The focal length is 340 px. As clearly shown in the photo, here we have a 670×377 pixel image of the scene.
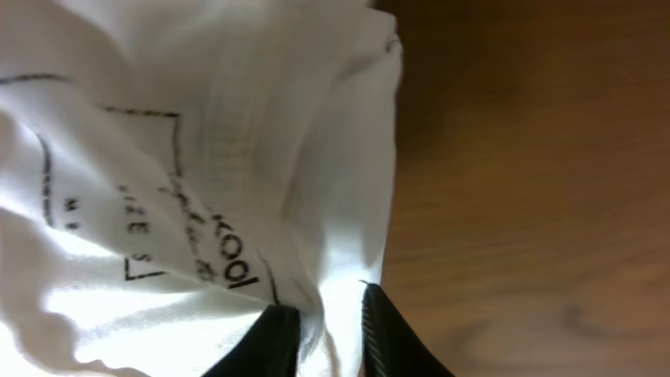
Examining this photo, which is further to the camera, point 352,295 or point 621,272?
point 621,272

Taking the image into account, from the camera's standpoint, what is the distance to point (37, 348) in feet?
0.36

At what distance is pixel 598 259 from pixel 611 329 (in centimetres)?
6.4

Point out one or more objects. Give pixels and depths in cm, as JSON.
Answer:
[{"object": "white shirt", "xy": [188, 157], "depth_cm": 10.4}]

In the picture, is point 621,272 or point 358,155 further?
point 621,272

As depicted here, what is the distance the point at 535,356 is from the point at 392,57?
19.7 cm

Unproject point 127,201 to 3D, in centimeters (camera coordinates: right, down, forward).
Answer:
(-5.8, 0.4, 9.6)

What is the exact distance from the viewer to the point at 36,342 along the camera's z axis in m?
0.11

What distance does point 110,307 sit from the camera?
105 millimetres

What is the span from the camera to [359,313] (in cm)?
12.3

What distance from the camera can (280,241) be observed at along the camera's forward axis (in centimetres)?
10.9

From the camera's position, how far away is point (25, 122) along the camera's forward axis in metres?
0.09

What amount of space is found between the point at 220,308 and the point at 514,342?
17.0 centimetres

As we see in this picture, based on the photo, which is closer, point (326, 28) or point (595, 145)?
point (326, 28)

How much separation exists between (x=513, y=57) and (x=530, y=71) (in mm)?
10

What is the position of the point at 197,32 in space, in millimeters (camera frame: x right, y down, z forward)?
(-39, -45, 98)

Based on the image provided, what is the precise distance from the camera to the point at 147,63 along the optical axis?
0.327 feet

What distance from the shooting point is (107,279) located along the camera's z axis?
0.333ft
